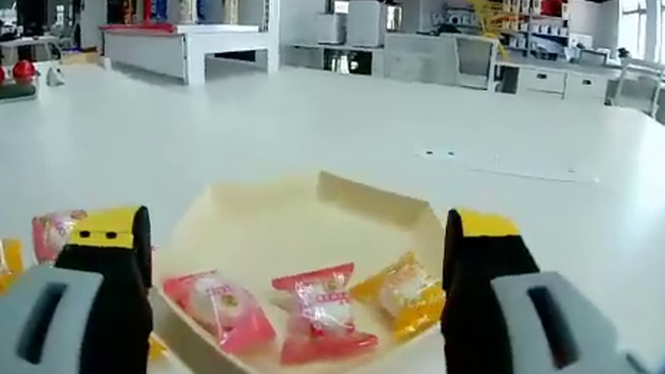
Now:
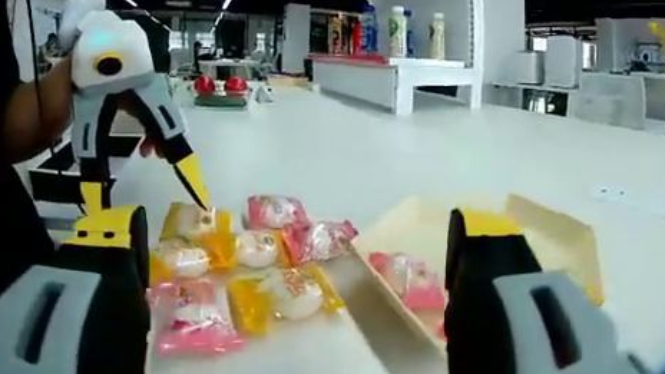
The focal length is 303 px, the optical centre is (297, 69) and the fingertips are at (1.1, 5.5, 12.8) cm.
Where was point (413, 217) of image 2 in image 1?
[212, 217]
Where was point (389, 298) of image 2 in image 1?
[197, 340]
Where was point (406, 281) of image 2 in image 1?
[213, 314]
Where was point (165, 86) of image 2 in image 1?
out of view
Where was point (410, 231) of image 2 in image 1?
[210, 239]
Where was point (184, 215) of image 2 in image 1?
out of view
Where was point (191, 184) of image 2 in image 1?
out of view
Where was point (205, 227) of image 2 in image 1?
out of view
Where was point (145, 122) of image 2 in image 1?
out of view
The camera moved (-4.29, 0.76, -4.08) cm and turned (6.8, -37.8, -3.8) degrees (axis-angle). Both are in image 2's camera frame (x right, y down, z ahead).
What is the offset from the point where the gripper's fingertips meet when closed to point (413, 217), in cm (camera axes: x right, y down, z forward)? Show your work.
In image 1: (212, 217)
Lens distortion: too large to triangulate
Estimated depth ≈ 24.5 cm
Right of the camera ≈ 10.9 cm
Down from the camera ≈ 13.9 cm
Offset = (right, down, depth) - fingertips = (10.9, 13.9, 24.5) - (1.1, 5.5, 12.8) = (9.8, 8.4, 11.7) cm
Between the fingers? no
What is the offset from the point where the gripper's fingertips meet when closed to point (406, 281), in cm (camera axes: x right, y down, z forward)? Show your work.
In image 1: (213, 314)
Lens distortion: large, but it mostly cancels out here
With the camera's turn undone = (213, 314) rotated by (-6.8, 37.8, 3.8) degrees = (403, 387)
Parallax in y = 387 - 281 = 106 px
Pixels from centre = 387 - 69 = 318 px
Depth = (focal length × move down - pixels from centre × move ahead) / parallax = (303 × 0.76 - 318 × (-4.08)) / 106 = (230.28 - (-1297.44)) / 106 = 1527.72 / 106 = 14.4 cm
Right of the camera ≈ 6.7 cm
Down from the camera ≈ 13.1 cm
Offset = (right, down, depth) - fingertips = (6.7, 13.1, 14.4) - (1.1, 5.5, 12.8) = (5.6, 7.6, 1.6) cm
Between the fingers? no
